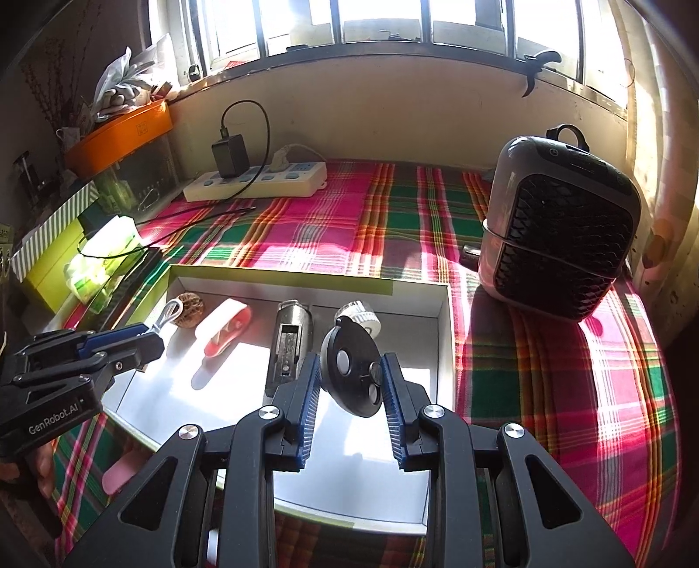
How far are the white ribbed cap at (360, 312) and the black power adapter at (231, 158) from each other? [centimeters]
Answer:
35 cm.
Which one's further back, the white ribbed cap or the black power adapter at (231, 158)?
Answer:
The black power adapter.
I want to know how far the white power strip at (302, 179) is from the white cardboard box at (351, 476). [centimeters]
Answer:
34 cm.
